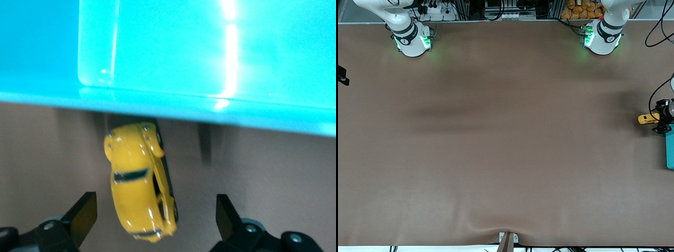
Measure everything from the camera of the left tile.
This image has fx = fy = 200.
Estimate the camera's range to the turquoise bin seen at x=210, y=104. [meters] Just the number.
0.163
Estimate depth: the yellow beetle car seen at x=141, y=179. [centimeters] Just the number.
16.0
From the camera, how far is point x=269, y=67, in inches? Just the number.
6.4
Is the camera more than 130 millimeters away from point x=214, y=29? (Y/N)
Y
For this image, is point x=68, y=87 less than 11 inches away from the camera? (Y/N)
Y
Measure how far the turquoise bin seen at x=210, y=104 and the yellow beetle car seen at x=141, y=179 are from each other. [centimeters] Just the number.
8.1
